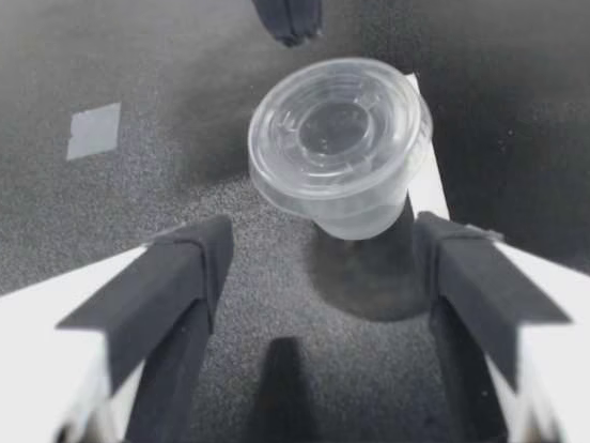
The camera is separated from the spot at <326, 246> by 18.7 cm.
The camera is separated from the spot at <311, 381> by 16.6 cm.
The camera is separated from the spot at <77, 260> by 20.8 cm.
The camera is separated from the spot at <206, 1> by 26.4 cm.
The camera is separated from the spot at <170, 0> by 27.1 cm.
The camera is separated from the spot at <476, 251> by 9.6 cm.
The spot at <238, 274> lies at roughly 19.0 cm from the camera.
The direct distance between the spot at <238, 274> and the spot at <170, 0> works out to 13.4 cm.
